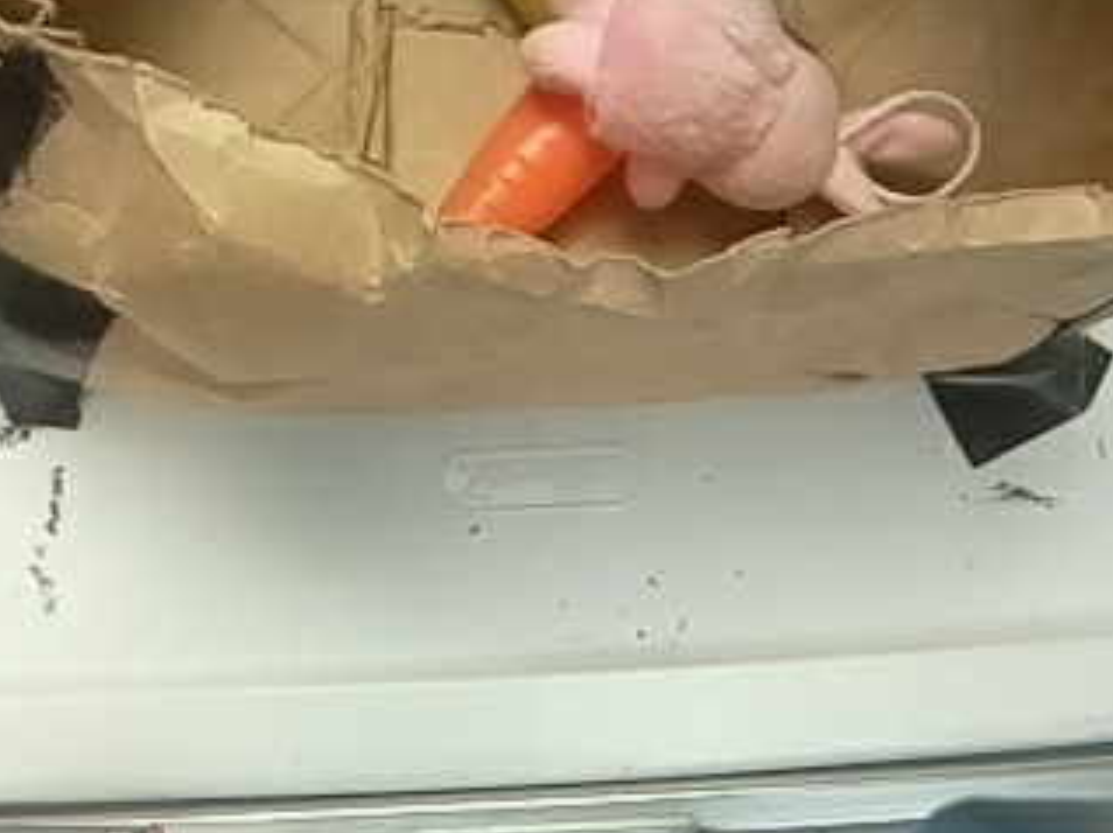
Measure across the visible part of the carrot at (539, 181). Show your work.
Real size ≈ 2.5 cm
Opposite edges: (488, 143), (575, 209)
Apparent size = √((575 − 488)² + (209 − 143)²) = 109 px
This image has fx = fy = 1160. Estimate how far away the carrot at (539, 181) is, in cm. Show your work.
Depth = focal length × real size / apparent size = 1160 × 2.5 / 109 = 26.6 cm
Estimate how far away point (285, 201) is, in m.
0.16
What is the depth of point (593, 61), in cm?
24.4
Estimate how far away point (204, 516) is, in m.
0.28
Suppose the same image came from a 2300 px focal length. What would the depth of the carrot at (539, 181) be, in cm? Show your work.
Depth = focal length × real size / apparent size = 2300 × 2.5 / 109 = 52.8 cm
